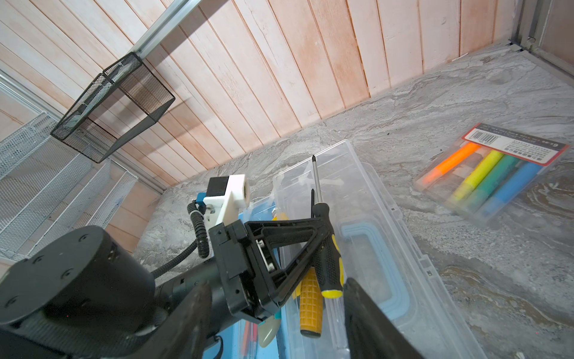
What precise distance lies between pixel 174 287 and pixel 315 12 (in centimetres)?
52.3

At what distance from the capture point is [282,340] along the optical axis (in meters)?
0.249

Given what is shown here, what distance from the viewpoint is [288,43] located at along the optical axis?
1.570 ft

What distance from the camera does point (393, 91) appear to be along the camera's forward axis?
0.473 meters

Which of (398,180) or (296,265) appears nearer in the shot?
(296,265)

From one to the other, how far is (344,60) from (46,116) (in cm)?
89.7

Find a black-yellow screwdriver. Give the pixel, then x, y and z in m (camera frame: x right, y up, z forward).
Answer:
(329,258), at (0.050, -0.069, 0.179)

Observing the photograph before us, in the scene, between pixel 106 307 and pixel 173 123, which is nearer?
pixel 106 307

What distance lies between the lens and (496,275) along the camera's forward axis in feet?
0.735

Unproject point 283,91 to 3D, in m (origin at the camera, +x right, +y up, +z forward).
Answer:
(0.030, 0.221, 0.560)

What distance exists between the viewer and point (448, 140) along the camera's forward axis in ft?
1.107

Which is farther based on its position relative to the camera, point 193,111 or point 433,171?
point 193,111

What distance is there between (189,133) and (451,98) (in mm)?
712

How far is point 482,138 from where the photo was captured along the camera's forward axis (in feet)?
0.966

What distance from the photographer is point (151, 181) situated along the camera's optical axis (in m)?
0.895

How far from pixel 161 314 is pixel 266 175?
1.379 feet

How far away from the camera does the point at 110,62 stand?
1.822 ft

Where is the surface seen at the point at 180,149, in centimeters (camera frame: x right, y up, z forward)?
(-35.3, 9.6, 76.4)

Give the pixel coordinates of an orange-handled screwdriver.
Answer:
(310, 304)
